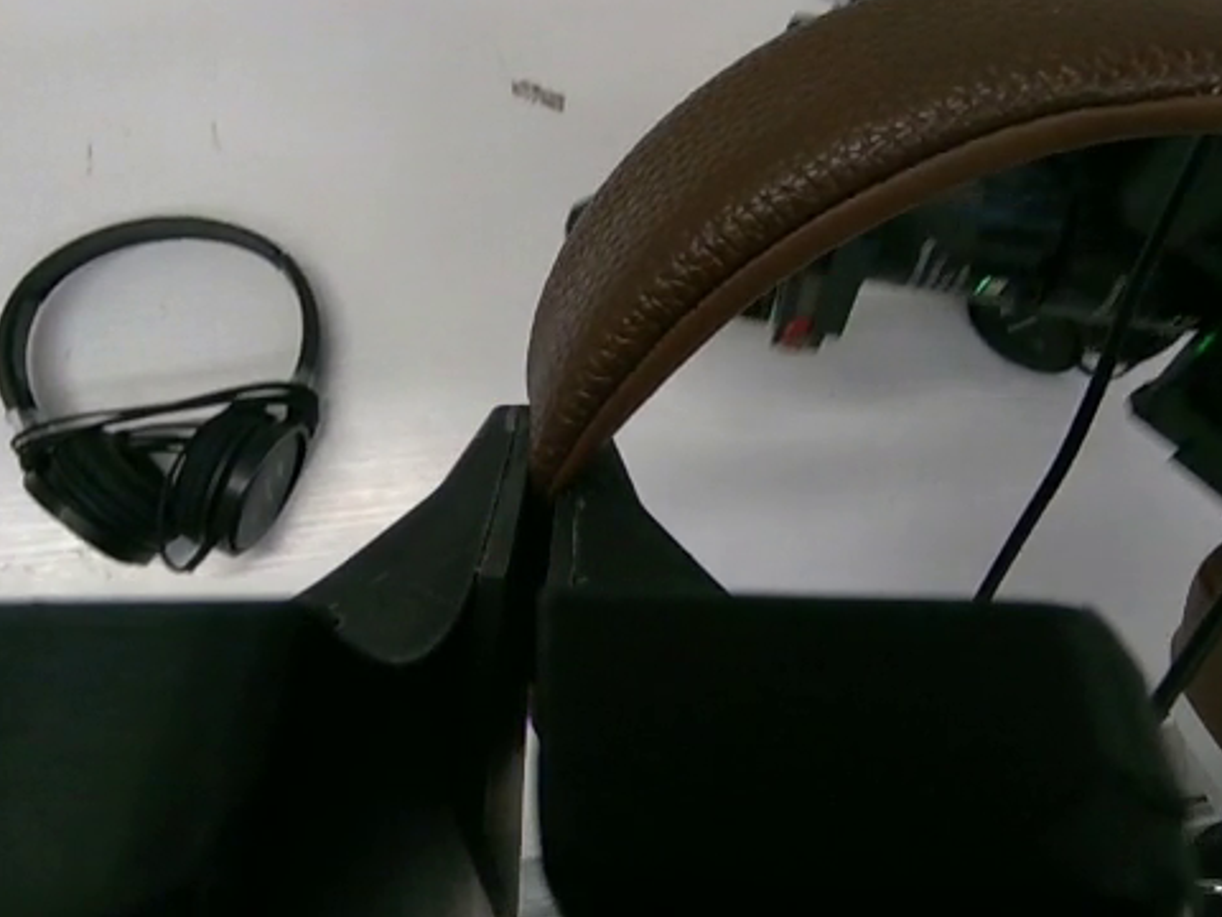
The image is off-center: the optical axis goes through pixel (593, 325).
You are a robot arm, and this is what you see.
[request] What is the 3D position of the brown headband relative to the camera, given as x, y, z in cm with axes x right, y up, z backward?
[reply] (3.3, 2.3, -9.2)
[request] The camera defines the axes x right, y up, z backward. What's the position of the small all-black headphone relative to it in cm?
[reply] (-15.4, -5.1, -43.5)
